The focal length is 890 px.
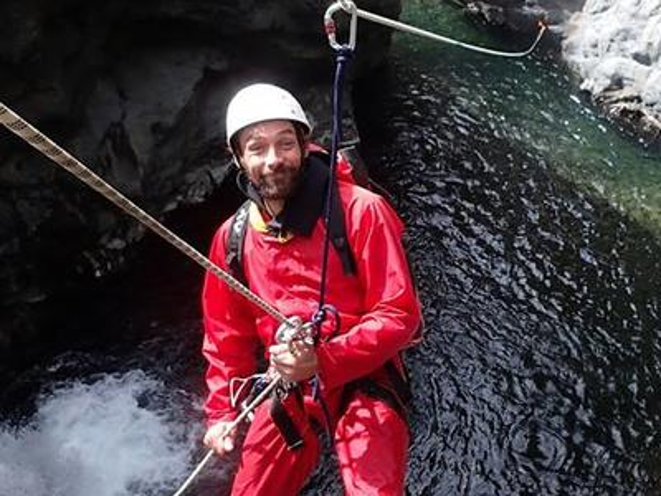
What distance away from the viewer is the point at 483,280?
14520 millimetres

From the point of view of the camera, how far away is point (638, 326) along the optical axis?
13.3 meters

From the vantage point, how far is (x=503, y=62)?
23.3 meters

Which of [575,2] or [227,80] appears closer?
[227,80]

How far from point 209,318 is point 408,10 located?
22.6 metres

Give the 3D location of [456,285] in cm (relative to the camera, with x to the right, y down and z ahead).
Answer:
(207, 61, 1439)

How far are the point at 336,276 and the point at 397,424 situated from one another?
0.88 meters

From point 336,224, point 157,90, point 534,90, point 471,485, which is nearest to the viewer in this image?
point 336,224

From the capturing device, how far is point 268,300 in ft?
16.3

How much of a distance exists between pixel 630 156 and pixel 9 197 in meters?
12.1

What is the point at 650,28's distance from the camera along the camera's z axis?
20.2 m

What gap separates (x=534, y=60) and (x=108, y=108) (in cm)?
1223

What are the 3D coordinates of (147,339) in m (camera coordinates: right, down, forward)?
(-2.70, 1.38, 13.52)

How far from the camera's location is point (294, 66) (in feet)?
59.8

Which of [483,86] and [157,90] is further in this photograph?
[483,86]

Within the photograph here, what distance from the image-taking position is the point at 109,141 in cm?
1537

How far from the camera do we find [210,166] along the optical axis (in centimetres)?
1713

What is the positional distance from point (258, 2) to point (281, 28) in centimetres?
72

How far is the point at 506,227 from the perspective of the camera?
52.4 ft

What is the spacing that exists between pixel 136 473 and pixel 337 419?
7.04 meters

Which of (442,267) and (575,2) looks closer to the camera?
(442,267)

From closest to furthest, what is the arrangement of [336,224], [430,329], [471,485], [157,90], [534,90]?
[336,224], [471,485], [430,329], [157,90], [534,90]

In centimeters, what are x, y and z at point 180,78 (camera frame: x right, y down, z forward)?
(-263, -300, 1639)
